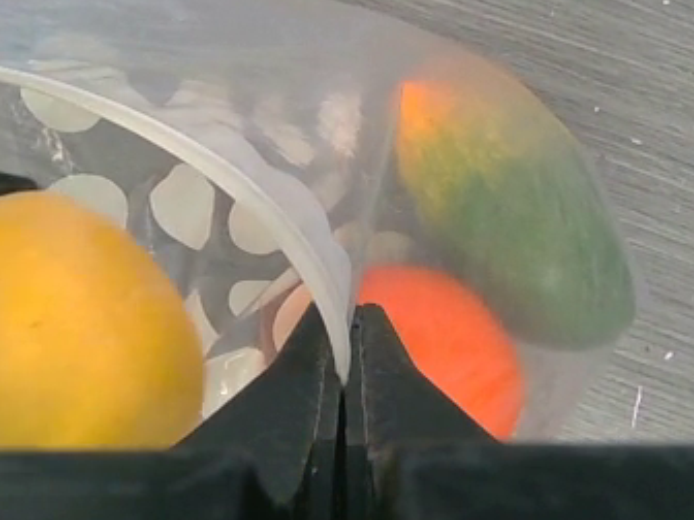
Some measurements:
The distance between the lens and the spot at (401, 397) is four inches.
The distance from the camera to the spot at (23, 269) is five inches.
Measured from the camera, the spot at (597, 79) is fourteen inches away.
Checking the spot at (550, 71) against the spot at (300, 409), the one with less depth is the spot at (300, 409).
